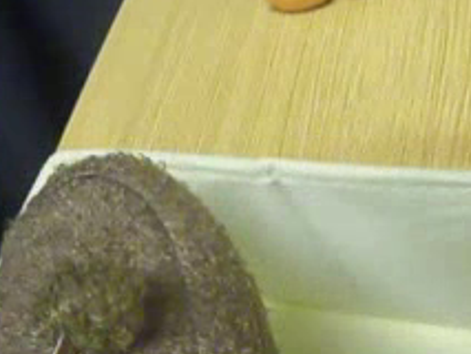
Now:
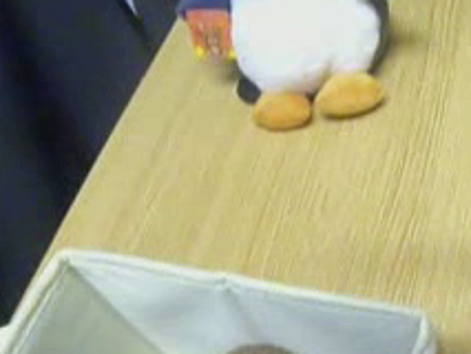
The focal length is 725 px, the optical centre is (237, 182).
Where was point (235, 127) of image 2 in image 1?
[246, 12]
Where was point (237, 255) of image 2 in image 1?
[268, 158]
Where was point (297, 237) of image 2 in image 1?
[336, 131]
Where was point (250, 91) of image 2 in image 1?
out of view
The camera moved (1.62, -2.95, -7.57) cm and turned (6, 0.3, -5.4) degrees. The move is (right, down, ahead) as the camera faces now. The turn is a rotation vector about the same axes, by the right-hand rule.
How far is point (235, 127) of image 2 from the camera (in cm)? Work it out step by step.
In image 1: (246, 12)
Lens distortion: too large to triangulate
Depth ≈ 62.5 cm
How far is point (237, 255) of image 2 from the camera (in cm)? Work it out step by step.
In image 1: (268, 158)
Lens distortion: too large to triangulate
Depth ≈ 54.0 cm
